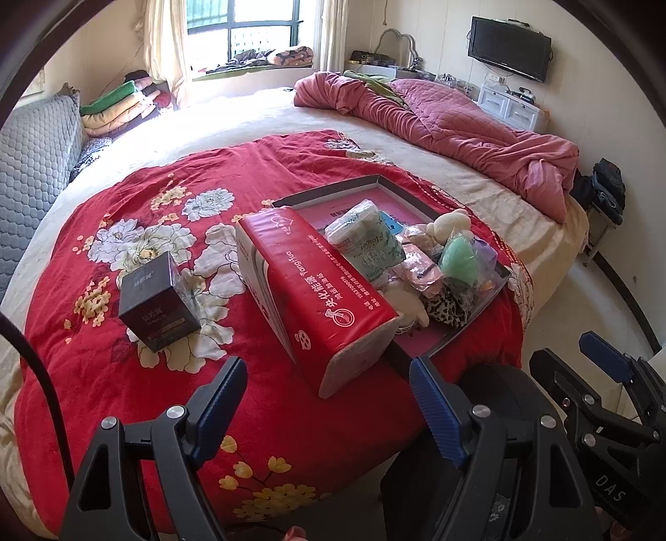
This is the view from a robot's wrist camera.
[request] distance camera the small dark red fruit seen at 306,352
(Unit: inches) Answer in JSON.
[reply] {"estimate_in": null}
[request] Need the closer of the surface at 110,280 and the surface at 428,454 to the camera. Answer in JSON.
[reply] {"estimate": "surface at 428,454"}
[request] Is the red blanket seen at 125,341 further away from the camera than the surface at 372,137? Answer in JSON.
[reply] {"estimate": false}
